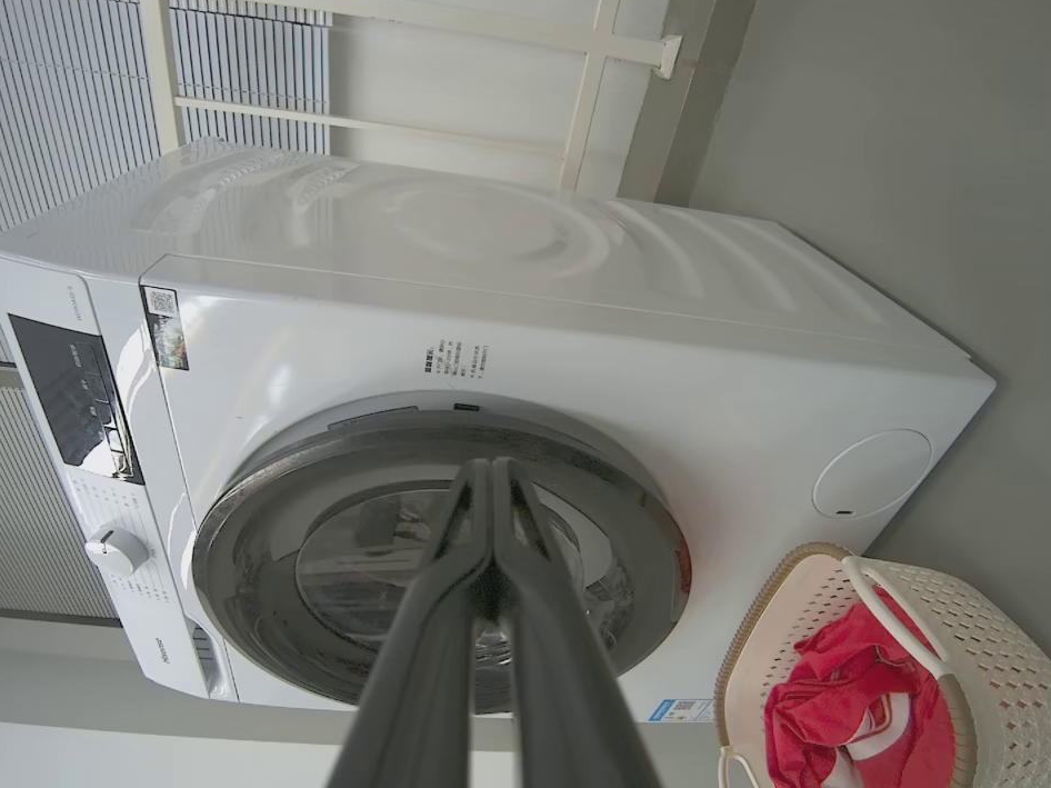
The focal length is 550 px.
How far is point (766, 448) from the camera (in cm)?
49.2
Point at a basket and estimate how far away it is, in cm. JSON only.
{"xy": [1011, 697], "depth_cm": 34.6}
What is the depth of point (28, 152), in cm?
123.6
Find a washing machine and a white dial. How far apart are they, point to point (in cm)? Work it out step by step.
Washing machine: pixel (304, 325), depth: about 42.0 cm
White dial: pixel (117, 552), depth: about 54.5 cm
Offset in the image plane: about 30.6 cm
Depth offset = 54.5 - 42.0 = 12.5 cm
Straight-line distance = sqrt(offset in the image plane^2 + depth offset^2) = sqrt(30.6^2 + 12.5^2) = 33.1 cm
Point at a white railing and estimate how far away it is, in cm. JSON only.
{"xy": [591, 41], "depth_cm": 110.8}
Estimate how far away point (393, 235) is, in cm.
54.0
